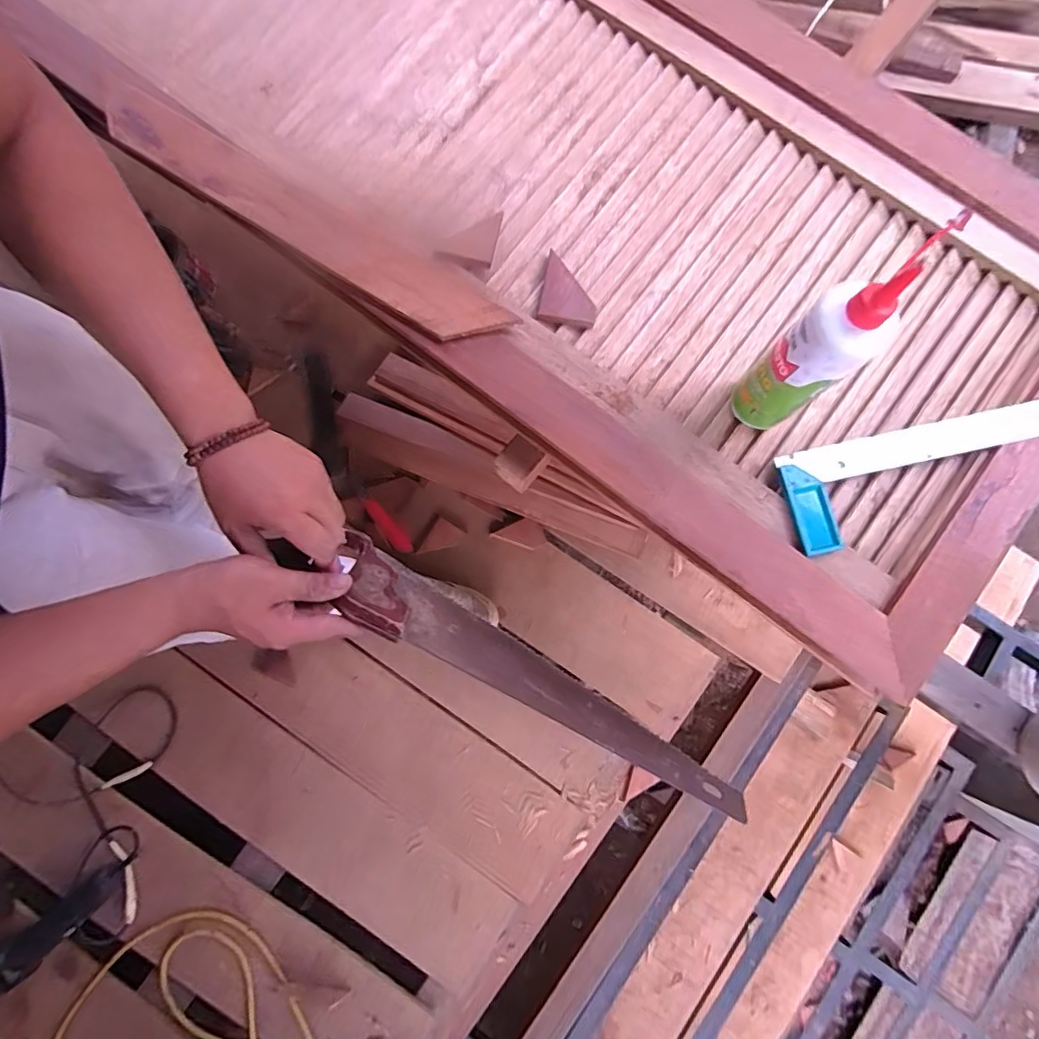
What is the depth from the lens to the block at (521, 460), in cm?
66.7
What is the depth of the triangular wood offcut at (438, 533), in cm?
109.8
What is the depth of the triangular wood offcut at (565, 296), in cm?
62.6
